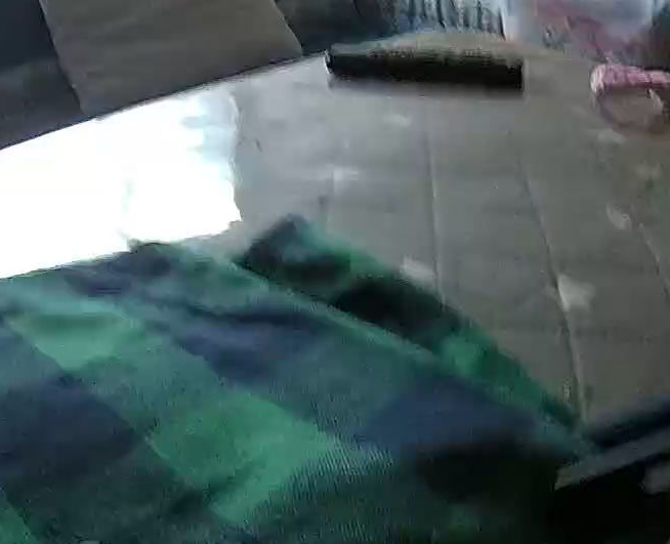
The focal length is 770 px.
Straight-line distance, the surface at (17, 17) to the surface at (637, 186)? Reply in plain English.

Close to 165.1 centimetres.

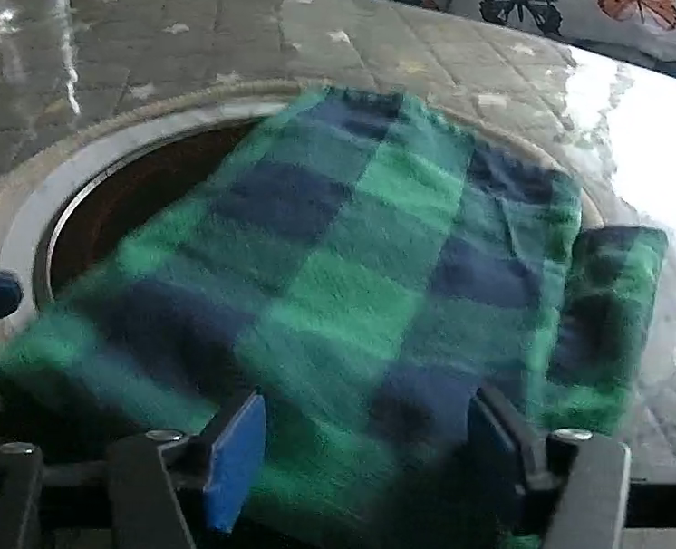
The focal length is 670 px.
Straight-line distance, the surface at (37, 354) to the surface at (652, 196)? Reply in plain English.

Close to 31.3 centimetres.

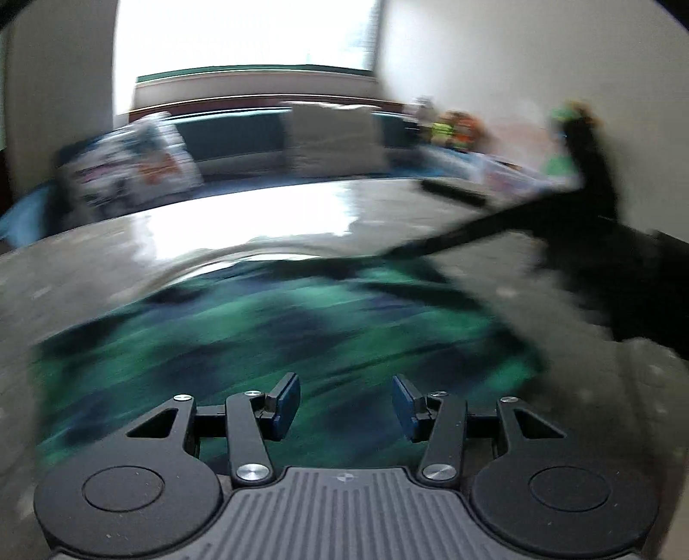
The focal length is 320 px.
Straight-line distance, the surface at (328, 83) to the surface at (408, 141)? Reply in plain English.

Close to 93.7 centimetres.

